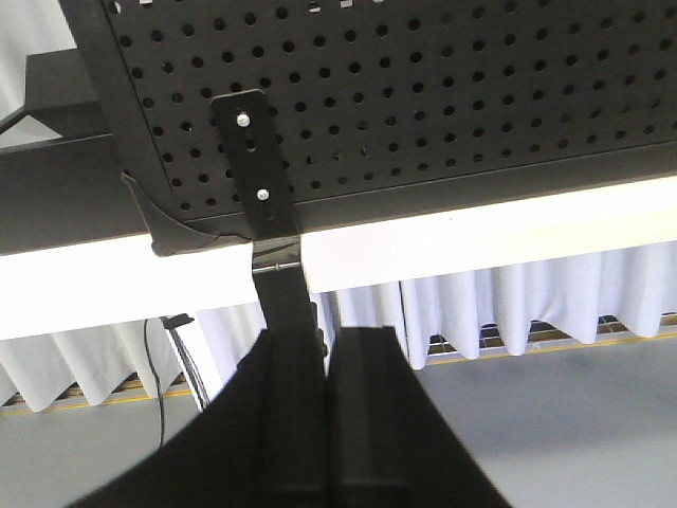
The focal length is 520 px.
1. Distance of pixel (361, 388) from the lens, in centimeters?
9cm.
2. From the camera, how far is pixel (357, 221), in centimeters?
33cm.
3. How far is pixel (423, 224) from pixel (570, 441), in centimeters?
100cm.
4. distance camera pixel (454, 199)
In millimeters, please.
325mm.
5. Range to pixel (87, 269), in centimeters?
35cm.
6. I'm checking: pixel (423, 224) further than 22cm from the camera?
Yep.
